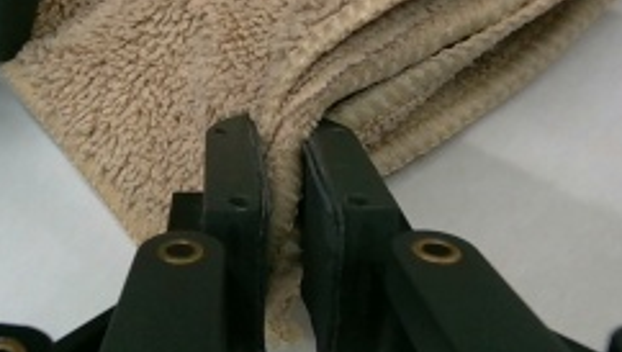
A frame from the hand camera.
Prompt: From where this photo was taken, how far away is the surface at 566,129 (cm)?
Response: 12.1 cm.

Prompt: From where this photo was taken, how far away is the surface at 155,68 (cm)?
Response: 12.8 cm.

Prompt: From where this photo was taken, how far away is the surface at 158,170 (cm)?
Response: 12.0 cm.

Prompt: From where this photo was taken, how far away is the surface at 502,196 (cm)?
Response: 11.9 cm.

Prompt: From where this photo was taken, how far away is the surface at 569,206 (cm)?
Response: 11.6 cm.

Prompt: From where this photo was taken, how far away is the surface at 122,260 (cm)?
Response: 12.2 cm.

